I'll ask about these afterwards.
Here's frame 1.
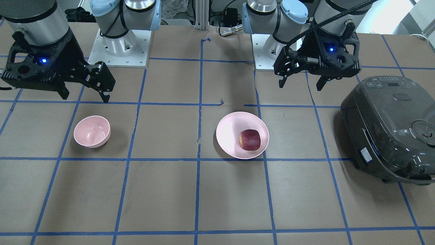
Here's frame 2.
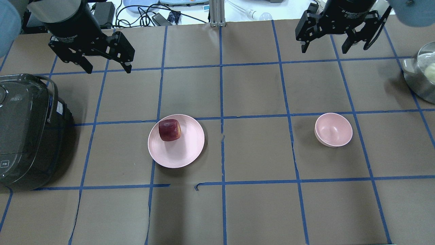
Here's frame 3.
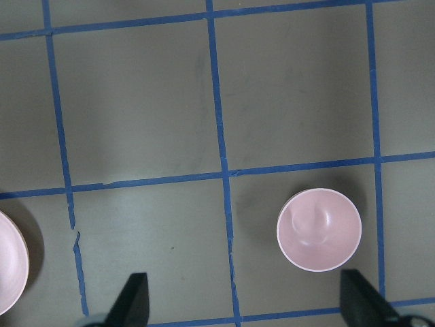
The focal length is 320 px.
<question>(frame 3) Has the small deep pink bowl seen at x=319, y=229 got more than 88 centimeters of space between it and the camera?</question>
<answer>no</answer>
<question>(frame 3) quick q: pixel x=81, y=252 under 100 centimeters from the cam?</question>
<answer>yes</answer>
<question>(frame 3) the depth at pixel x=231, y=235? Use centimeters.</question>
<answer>~49.7 centimeters</answer>
